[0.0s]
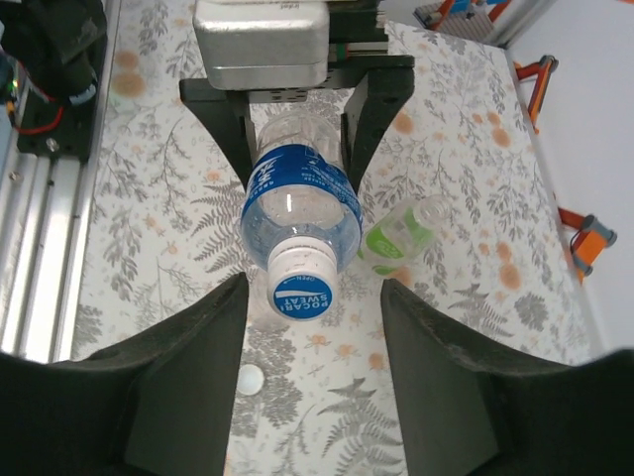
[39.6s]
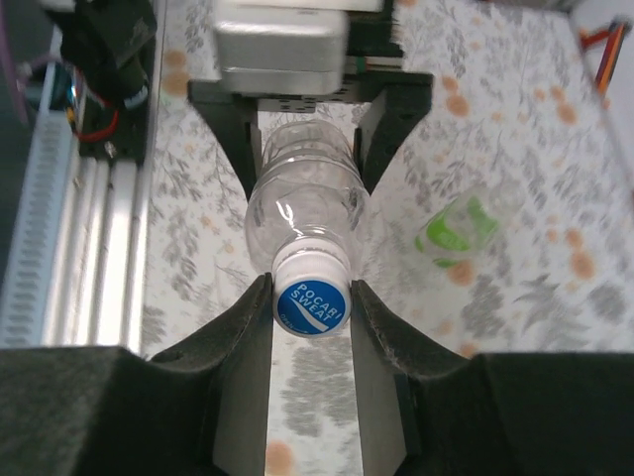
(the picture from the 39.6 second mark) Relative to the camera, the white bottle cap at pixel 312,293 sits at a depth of 14 cm.
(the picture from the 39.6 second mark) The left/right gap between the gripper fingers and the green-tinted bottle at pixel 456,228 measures 14 cm to the right.
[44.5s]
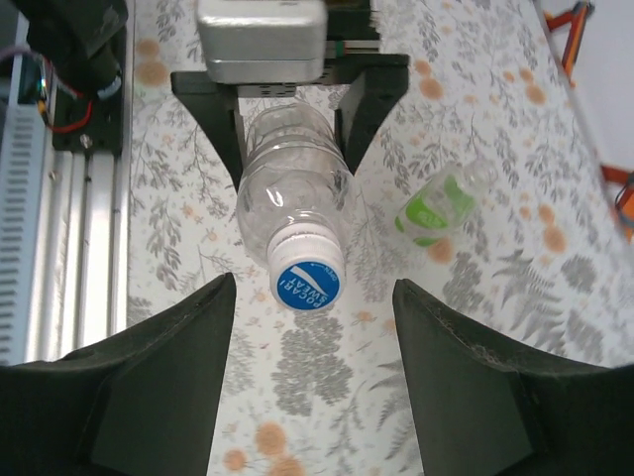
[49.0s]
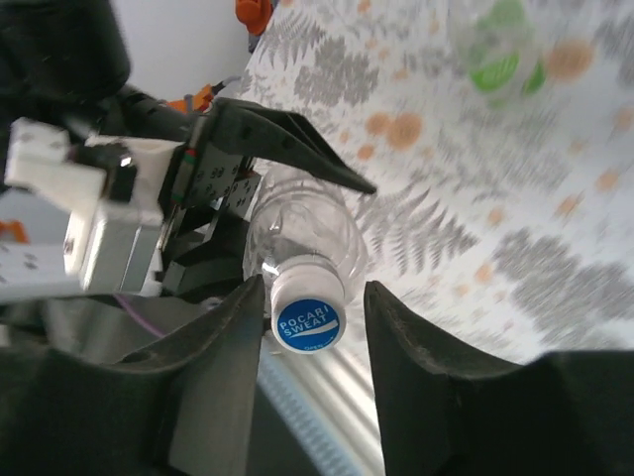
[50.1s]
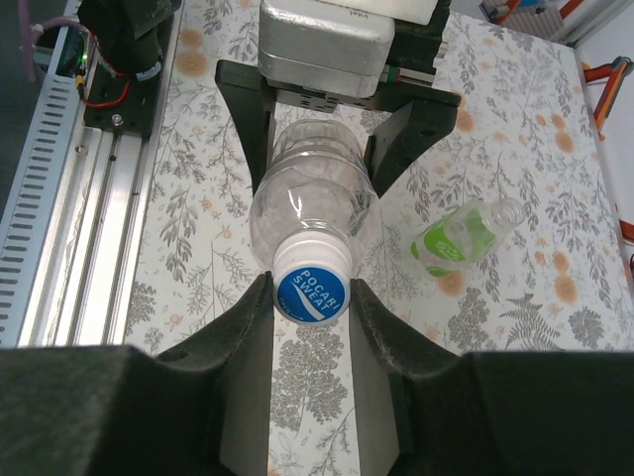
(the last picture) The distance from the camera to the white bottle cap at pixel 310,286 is 14 cm.
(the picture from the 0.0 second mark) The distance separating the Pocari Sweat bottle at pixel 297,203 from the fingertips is 5 cm.
